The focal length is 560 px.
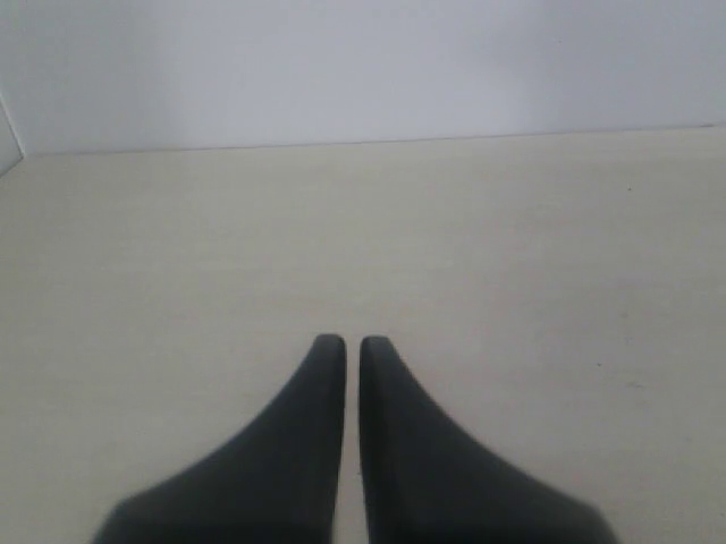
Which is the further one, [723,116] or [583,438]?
[723,116]

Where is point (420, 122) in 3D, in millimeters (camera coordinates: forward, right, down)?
(629, 67, -139)

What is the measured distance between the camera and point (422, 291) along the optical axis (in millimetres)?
419

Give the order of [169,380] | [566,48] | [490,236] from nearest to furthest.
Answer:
[169,380] < [490,236] < [566,48]

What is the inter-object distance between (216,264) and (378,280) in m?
0.139

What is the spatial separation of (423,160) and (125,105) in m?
0.334

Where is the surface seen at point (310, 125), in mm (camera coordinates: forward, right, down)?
(632, -57, -138)

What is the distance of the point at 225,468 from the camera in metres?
0.067

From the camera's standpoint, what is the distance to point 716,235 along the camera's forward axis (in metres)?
0.456

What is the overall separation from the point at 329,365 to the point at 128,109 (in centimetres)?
60.5

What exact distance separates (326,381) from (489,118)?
1.890 feet

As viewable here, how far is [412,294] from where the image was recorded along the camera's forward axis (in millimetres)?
418

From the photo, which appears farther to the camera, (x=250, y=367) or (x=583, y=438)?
(x=250, y=367)

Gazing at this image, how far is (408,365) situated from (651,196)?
30.5 cm

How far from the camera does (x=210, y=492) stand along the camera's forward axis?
5.9 cm

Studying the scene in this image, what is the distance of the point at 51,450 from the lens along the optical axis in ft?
1.059

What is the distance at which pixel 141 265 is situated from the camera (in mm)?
473

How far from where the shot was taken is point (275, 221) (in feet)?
1.702

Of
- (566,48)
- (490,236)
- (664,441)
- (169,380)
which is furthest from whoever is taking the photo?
(566,48)

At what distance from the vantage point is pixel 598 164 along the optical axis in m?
0.571

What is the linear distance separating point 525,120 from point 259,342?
408 millimetres

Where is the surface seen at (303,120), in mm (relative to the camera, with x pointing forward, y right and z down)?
(629, -64, -142)
